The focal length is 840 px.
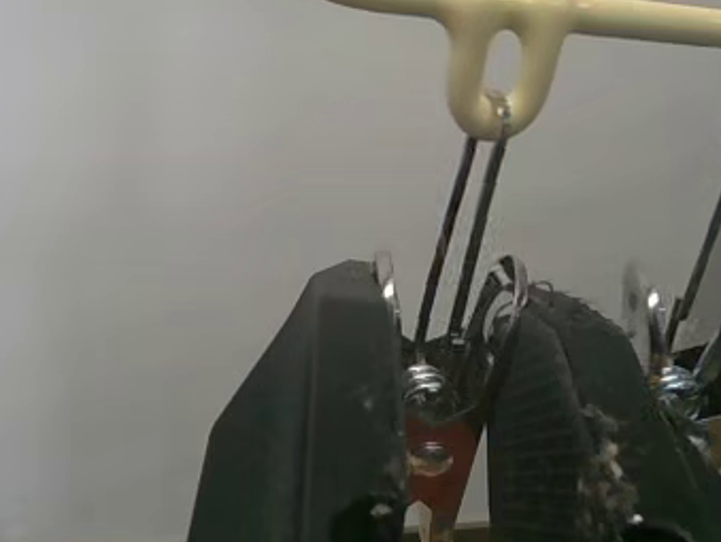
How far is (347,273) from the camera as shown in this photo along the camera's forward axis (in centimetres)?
9.1

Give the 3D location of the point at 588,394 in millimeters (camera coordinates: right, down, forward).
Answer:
(20, 11, 74)

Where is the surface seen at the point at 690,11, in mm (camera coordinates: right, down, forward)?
(48, -38, 118)

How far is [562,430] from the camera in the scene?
0.073 m

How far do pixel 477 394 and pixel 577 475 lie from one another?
0.031 meters

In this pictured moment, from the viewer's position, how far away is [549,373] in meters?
0.079

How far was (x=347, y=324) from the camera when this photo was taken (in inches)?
3.18

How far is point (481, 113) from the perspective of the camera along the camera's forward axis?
114 mm

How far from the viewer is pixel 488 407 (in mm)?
98

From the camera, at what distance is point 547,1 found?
10.9 cm

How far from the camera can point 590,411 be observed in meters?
0.072

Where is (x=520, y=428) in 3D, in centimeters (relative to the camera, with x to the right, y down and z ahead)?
(1.6, 1.6, 8.5)

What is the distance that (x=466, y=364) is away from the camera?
0.335 feet
